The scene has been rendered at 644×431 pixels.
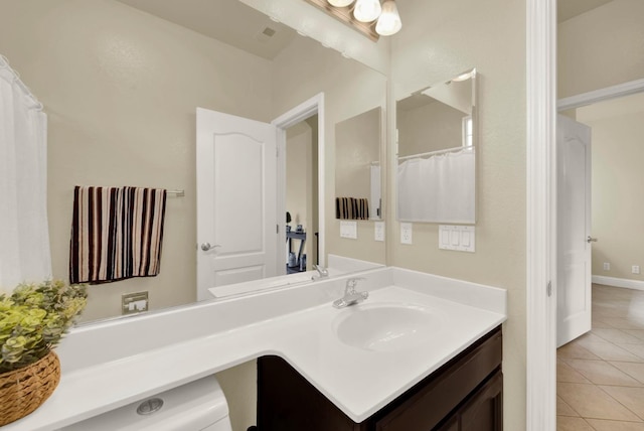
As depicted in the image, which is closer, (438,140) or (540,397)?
(540,397)

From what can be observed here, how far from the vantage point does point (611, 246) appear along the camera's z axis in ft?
14.7

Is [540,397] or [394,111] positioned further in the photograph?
[394,111]

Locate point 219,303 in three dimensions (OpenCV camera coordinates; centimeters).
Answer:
(-36, 31, 102)

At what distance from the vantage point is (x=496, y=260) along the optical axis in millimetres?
1250

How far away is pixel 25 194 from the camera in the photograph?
27.5 inches

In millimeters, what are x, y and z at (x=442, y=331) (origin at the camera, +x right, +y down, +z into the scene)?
(432, 418, 1036)

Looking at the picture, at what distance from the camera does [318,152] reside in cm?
146

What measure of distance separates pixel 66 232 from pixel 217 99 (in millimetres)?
618

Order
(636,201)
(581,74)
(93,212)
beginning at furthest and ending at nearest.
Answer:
1. (636,201)
2. (581,74)
3. (93,212)

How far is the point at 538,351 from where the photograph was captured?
1131mm

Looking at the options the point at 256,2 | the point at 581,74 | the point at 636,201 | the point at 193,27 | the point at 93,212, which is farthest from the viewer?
the point at 636,201

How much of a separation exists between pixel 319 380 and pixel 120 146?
0.86 meters

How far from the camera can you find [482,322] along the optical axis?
1.11m

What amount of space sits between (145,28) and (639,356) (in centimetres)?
388

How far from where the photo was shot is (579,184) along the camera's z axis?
266 cm

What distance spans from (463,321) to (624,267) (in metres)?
5.15

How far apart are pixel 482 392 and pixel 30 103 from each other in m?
1.65

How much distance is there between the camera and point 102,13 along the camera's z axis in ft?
2.71

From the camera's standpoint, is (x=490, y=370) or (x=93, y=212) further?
(x=490, y=370)

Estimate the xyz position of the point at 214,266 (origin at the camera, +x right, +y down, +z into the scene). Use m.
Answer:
(-0.39, 0.19, 1.06)

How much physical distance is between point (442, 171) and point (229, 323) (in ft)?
3.88

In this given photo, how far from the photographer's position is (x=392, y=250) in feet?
5.47
